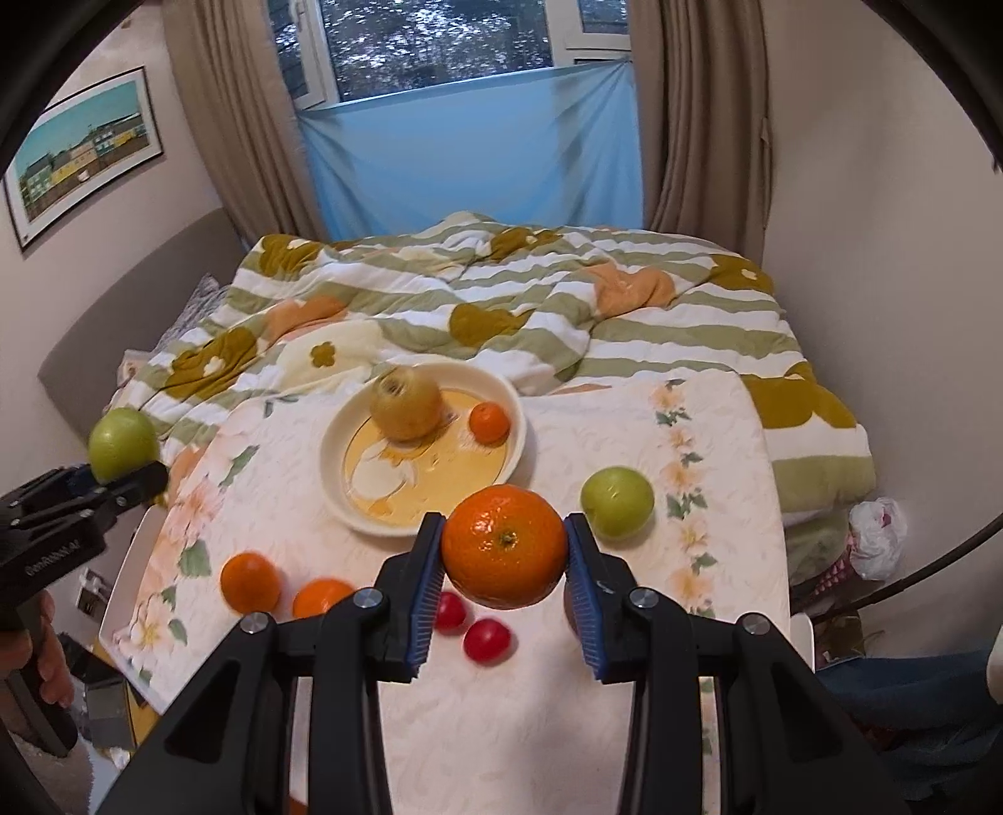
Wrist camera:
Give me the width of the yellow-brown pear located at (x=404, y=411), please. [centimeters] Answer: Maybe 7.0 centimeters.
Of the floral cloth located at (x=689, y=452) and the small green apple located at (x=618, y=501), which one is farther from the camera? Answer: That's the floral cloth.
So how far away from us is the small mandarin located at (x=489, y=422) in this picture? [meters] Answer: That's 0.339 meters.
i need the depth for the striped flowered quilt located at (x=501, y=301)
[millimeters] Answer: Its depth is about 883 millimeters.
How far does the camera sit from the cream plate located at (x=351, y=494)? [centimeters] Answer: Depth: 33.6 centimeters.
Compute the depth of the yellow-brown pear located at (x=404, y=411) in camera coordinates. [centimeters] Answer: Approximately 33.5 centimeters.
